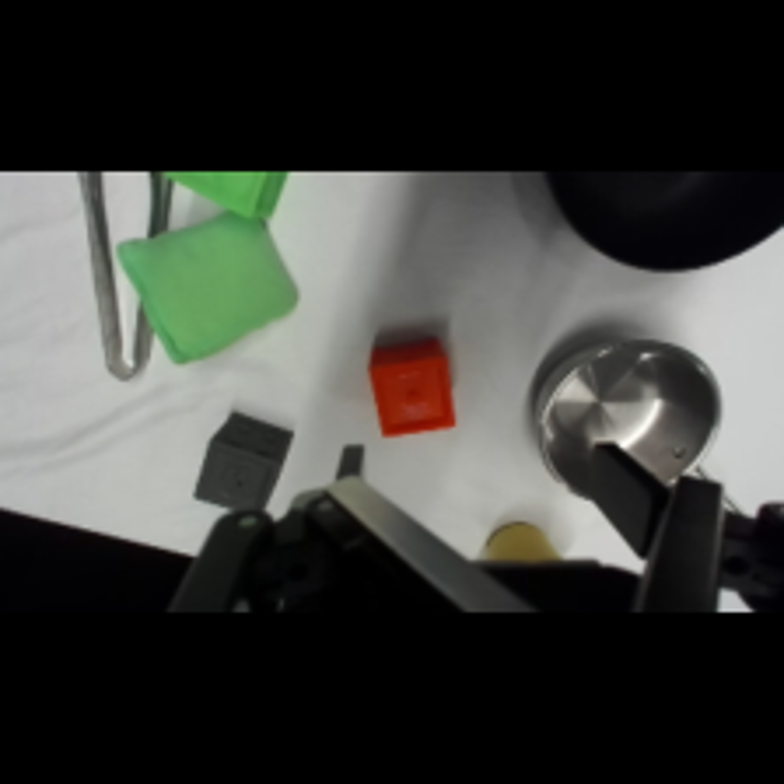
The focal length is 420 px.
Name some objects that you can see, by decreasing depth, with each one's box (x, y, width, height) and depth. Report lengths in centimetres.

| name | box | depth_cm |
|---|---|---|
| yellow cylinder | [480, 525, 80, 39] | 38.6 |
| silver metal pot | [536, 340, 185, 157] | 35.5 |
| metal tongs | [80, 172, 92, 210] | 31.5 |
| red cube | [371, 340, 84, 98] | 30.8 |
| black pan | [550, 172, 234, 101] | 30.3 |
| green cloth pouch | [119, 214, 179, 150] | 28.3 |

